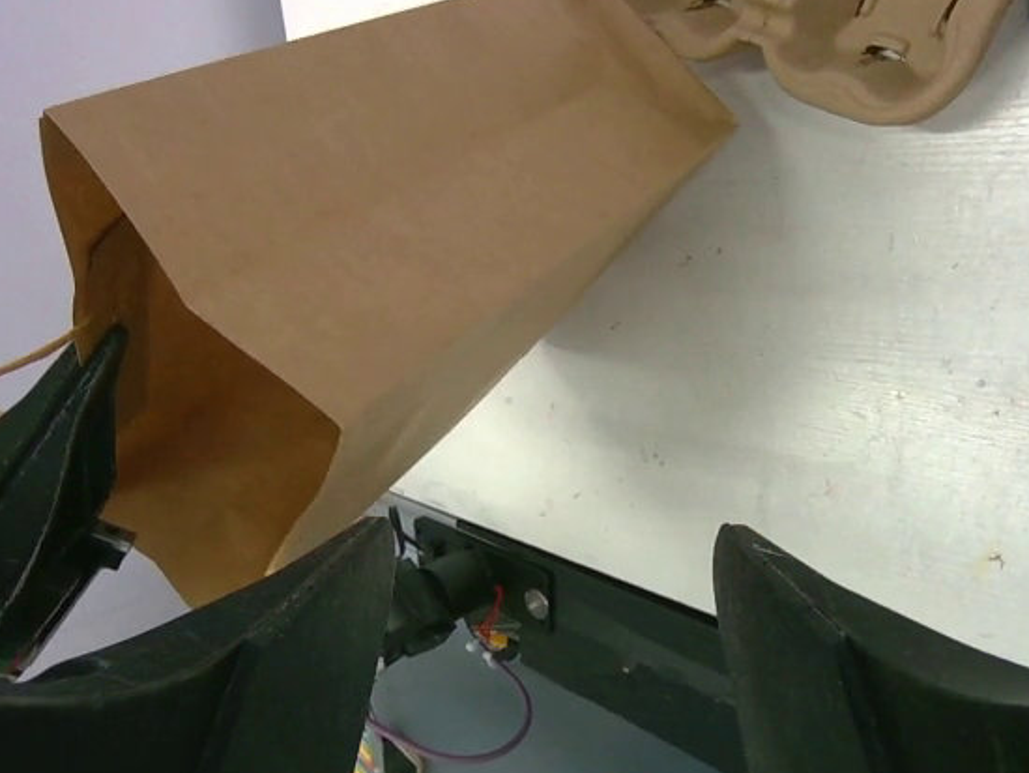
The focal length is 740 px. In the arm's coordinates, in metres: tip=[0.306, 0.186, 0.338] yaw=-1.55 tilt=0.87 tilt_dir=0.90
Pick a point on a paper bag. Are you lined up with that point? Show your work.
Paper bag: pixel (330, 227)
Spot straight below the gripper: (987, 311)
Gap right in the picture ~ -0.140 m
Gap up in the picture ~ 0.049 m
Picture right, in the arm's axes = (cos(yaw), sin(yaw)) = (cos(-1.55), sin(-1.55)) = (0.021, -1.000)
Picture up, in the arm's axes = (-sin(yaw), cos(yaw)) = (1.000, 0.021)
Move = gap right * picture right + gap up * picture up = -0.140 * (0.021, -1.000) + 0.049 * (1.000, 0.021) = (0.046, 0.141) m
Target = tip + move = (0.306, 0.186) + (0.046, 0.141) = (0.352, 0.327) m
Length of the move = sqrt(0.046**2 + 0.141**2) = 0.148 m
Lined up (within 0.02 m)? 0.148 >= 0.02, so no
